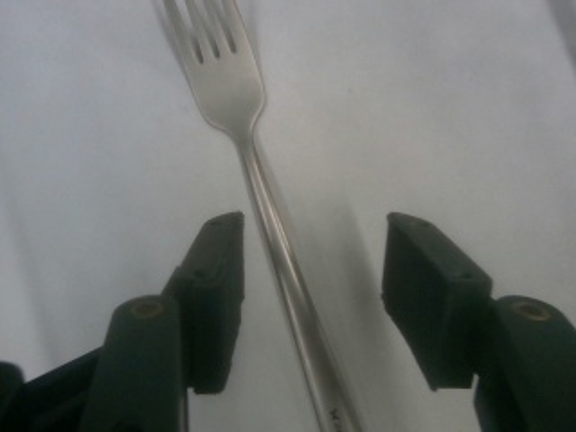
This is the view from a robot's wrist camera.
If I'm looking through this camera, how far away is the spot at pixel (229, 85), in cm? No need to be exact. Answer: 13cm or so.
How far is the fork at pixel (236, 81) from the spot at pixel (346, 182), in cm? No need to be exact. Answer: Roughly 5cm.
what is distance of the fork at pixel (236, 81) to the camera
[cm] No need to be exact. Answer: 13cm or so.
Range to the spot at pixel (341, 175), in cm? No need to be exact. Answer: Depth: 13cm.
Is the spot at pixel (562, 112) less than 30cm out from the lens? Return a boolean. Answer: true
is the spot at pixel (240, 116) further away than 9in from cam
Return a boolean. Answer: false
